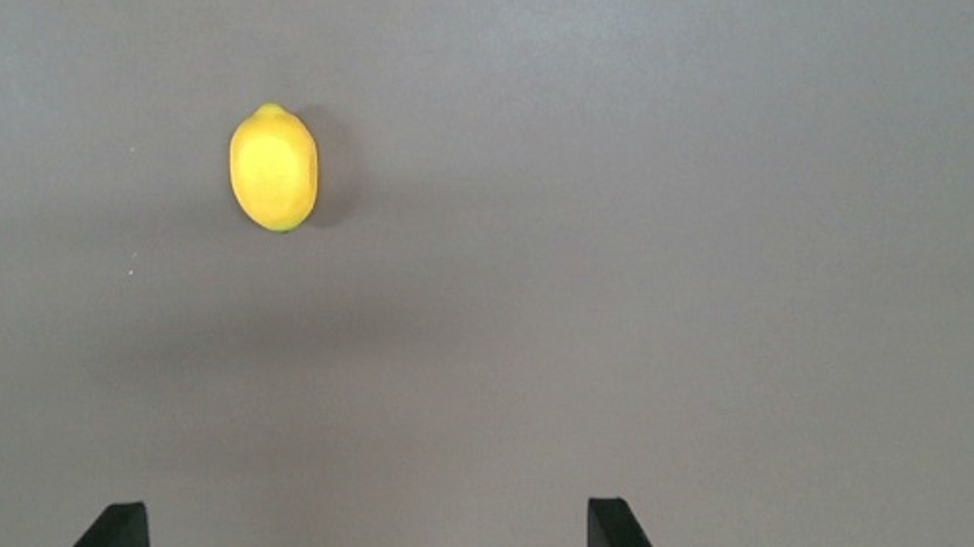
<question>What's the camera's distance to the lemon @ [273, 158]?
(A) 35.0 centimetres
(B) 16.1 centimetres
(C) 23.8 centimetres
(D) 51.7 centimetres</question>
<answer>(D)</answer>
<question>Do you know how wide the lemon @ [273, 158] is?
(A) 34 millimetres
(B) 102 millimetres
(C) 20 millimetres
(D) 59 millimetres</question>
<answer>(D)</answer>
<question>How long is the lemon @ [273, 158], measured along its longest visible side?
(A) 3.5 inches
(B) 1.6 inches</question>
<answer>(A)</answer>
